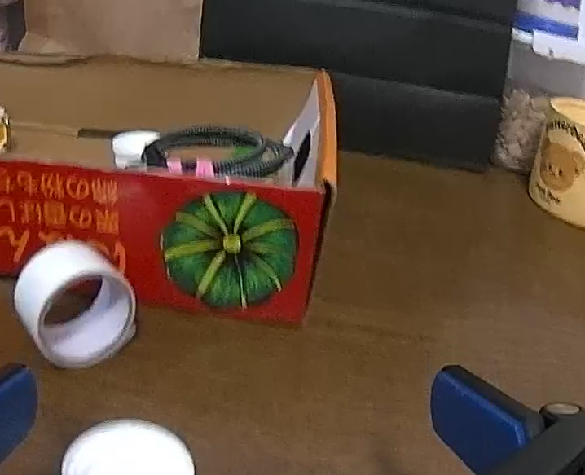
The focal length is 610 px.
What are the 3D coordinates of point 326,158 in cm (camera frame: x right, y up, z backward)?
(1.5, 3.5, -26.6)

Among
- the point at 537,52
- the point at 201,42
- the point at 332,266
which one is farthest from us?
the point at 201,42

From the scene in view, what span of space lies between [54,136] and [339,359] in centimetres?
31.6

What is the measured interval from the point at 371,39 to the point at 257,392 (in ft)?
1.055

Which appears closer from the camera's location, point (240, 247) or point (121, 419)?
point (121, 419)

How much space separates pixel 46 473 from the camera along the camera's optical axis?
18.0 cm

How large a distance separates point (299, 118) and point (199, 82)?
0.080 meters

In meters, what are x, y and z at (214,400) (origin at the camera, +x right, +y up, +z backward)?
(-0.029, -0.062, -0.225)

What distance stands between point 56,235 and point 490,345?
20.7 cm

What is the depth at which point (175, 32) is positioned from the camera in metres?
0.516

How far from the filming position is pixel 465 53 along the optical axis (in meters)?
0.451

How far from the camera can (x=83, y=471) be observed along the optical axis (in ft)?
0.545

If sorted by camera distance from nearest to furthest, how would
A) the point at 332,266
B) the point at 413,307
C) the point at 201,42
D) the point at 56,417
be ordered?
1. the point at 56,417
2. the point at 413,307
3. the point at 332,266
4. the point at 201,42

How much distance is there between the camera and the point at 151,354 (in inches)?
9.62

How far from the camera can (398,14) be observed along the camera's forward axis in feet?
1.467

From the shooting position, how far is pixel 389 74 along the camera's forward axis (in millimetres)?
468

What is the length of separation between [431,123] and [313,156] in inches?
7.70

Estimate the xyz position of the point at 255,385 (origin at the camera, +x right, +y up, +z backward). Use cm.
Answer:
(-1.4, -5.9, -23.6)

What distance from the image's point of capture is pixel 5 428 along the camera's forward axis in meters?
0.104

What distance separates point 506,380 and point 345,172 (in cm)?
23.5

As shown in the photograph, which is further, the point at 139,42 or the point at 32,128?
the point at 139,42

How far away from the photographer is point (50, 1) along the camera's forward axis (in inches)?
20.99

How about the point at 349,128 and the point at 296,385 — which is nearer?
the point at 296,385
